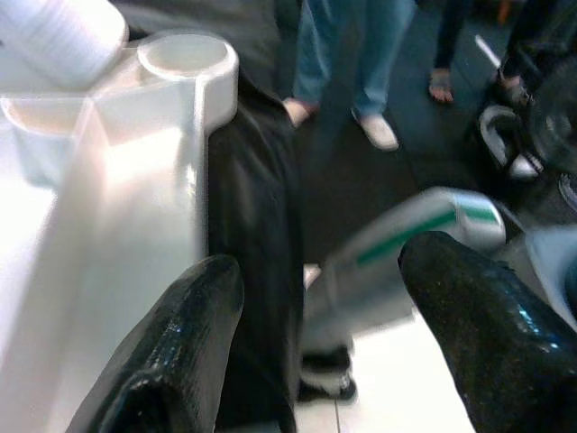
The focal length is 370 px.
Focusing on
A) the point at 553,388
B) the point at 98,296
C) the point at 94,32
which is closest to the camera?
the point at 553,388

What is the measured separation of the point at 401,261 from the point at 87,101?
0.515 feet

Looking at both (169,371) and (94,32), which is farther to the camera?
(94,32)

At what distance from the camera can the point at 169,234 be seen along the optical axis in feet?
0.493

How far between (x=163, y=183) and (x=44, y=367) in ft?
0.279

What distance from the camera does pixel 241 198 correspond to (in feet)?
0.558

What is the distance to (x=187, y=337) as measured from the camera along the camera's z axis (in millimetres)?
65

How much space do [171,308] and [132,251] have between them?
84mm

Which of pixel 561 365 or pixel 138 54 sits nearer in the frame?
pixel 561 365

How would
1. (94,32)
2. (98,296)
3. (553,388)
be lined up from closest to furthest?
(553,388)
(98,296)
(94,32)

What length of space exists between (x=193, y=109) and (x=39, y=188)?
7.8 cm

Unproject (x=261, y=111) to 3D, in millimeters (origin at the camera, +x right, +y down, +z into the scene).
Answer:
(-19, -64, 225)

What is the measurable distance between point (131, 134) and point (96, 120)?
16mm

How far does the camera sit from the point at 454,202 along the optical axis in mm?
264

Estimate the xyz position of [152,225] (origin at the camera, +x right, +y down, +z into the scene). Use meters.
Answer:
(-0.058, 0.004, 0.153)

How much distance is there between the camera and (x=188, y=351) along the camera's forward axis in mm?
63

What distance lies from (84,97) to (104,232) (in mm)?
71

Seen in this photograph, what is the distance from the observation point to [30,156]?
153 mm

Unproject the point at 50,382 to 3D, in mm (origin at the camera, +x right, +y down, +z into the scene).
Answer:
(-71, 49, 107)

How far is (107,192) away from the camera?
0.523 feet

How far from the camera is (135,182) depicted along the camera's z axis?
0.165 meters

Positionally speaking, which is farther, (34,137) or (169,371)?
(34,137)

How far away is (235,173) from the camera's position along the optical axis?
0.583 feet
